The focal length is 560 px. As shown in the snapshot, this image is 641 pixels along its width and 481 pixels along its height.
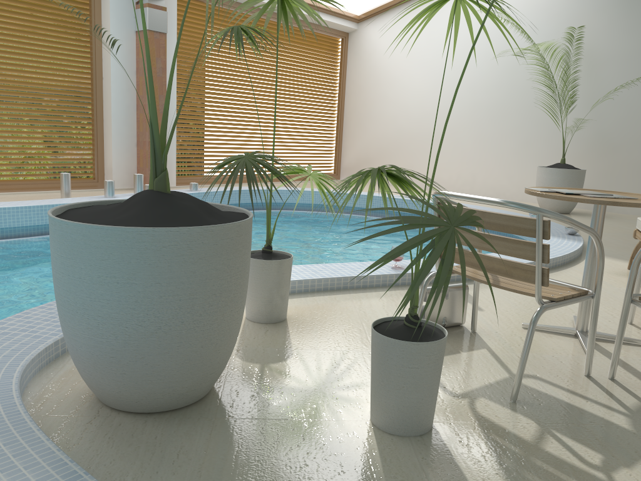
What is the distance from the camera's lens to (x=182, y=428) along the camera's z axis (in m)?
1.75

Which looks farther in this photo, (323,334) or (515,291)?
(323,334)

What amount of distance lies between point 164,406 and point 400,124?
965 cm

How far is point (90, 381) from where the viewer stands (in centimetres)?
177

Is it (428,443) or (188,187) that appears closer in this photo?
(428,443)

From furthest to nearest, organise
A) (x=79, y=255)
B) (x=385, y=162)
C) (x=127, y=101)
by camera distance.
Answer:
(x=385, y=162), (x=127, y=101), (x=79, y=255)

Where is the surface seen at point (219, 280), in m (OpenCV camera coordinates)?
(-0.31, 0.12, 1.73)

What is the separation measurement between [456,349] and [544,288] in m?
0.50

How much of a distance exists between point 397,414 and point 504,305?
1.74 m

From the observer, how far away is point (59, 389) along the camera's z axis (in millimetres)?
1959

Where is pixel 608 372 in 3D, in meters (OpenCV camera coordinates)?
(1.23, 0.56, 2.38)

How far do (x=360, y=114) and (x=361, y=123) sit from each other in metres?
0.17

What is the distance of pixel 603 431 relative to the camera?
1871 millimetres

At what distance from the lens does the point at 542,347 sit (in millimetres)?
2630

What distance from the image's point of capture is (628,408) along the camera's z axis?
6.73 feet

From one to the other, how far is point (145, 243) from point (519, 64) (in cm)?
900

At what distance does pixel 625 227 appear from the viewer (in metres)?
6.97

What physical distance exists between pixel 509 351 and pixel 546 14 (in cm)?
799

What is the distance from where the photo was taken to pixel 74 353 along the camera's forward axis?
5.76 feet

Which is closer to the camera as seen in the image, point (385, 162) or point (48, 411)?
point (48, 411)

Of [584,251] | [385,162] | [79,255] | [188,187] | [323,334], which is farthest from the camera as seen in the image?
[385,162]

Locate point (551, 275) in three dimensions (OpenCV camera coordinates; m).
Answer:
(1.71, 0.26, 4.10)

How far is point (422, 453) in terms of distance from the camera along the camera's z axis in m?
1.68
